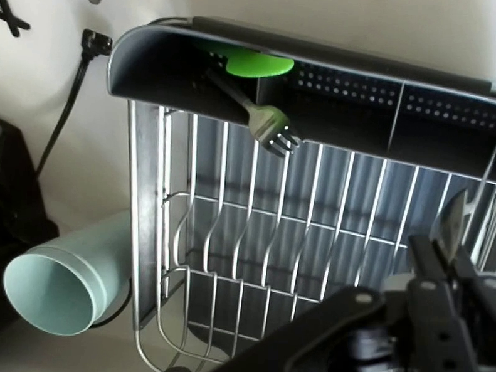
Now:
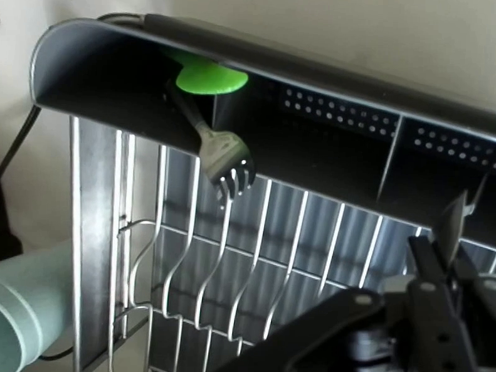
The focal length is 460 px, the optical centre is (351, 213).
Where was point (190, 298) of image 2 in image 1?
[219, 258]
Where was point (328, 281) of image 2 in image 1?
[341, 230]
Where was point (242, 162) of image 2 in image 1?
[285, 127]
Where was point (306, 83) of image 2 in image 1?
[329, 63]
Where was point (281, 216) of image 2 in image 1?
[298, 179]
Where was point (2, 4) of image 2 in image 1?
[32, 12]
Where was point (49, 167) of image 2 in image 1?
[82, 155]
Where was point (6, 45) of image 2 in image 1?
[37, 49]
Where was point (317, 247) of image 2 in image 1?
[329, 203]
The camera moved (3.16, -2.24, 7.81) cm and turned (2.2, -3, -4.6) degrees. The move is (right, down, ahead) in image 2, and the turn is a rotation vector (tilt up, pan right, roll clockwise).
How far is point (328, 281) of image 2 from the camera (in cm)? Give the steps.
Same point in image 1: (341, 230)
Lens distortion: small
With the camera's turn undone = (341, 230) rotated by (-2.2, 3, 4.6) degrees = (363, 248)
Shift in x = 363 - 328 = 35 px
Pixels from centre = 363 - 351 = 12 px
Depth = (focal length * move right - pixels from centre * move ahead) / shift = (460 * 3.16 - 12 * 7.81) / 35 = (1453.6 - 93.72) / 35 = 1359.88 / 35 = 38.9 cm
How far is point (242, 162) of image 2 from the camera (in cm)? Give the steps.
Same point in image 1: (285, 127)
Lens distortion: small
With the camera's turn undone = (285, 127) rotated by (-2.2, 3, 4.6) degrees = (316, 142)
Shift in x = 316 - 242 = 74 px
Pixels from centre = 316 - 351 = -35 px
Depth = (focal length * move right - pixels from centre * move ahead) / shift = (460 * 3.16 - (-35) * 7.81) / 74 = (1453.6 - (-273.35)) / 74 = 1726.95 / 74 = 23.3 cm
